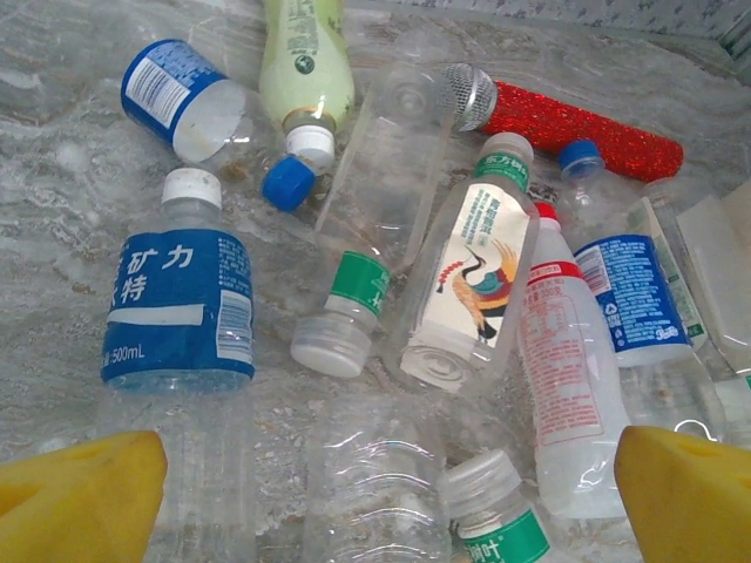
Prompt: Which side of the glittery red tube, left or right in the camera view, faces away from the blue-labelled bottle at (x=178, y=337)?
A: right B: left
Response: A

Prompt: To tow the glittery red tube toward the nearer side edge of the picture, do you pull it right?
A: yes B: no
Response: A

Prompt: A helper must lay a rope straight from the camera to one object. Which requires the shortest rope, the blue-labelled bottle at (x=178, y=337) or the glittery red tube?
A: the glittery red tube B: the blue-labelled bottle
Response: B

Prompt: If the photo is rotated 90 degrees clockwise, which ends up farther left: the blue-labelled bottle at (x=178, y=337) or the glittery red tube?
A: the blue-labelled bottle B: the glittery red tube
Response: A

